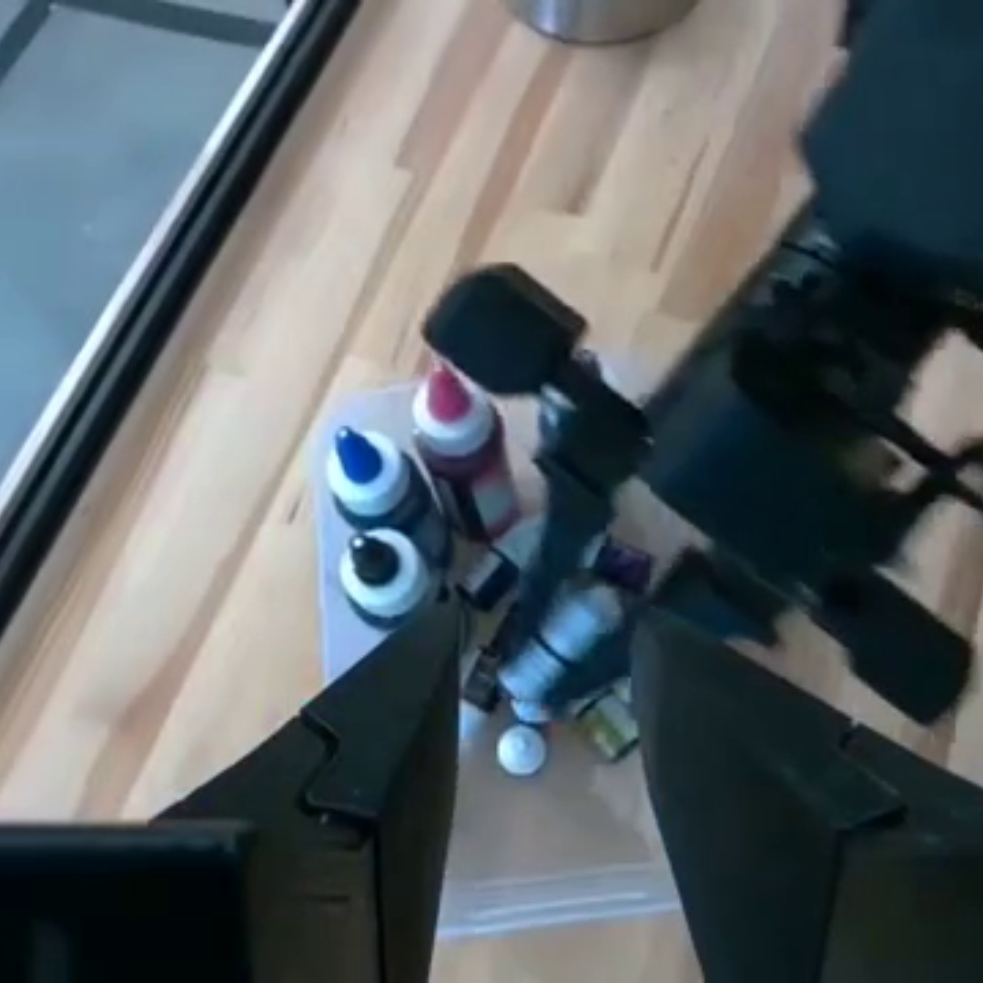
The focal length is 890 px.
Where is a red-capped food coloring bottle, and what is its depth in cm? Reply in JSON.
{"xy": [460, 427], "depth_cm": 31.3}
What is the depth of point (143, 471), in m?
0.441
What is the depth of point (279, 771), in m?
0.066
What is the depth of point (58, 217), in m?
1.625
